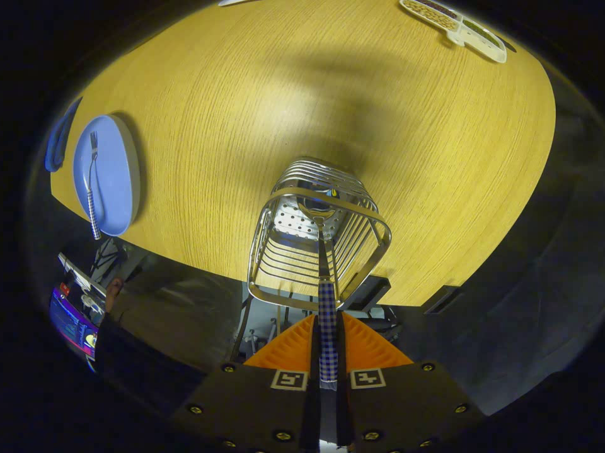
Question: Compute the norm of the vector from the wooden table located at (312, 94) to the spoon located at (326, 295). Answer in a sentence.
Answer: I get 193 millimeters.

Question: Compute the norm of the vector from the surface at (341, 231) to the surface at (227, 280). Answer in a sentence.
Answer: I get 403 millimeters.

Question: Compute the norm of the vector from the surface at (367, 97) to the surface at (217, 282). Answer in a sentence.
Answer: I get 521 millimeters.

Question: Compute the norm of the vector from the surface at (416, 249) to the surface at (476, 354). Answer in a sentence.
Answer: I get 704 millimeters.

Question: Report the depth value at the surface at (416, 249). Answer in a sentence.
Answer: It's roughly 246 millimeters from the lens.

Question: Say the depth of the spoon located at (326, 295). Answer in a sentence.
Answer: It's about 127 millimeters away.

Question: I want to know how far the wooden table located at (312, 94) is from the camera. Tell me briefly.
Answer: Depth: 153 millimeters.

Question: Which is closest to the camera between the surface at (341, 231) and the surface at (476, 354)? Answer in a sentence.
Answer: The surface at (341, 231) is nearer the lens.

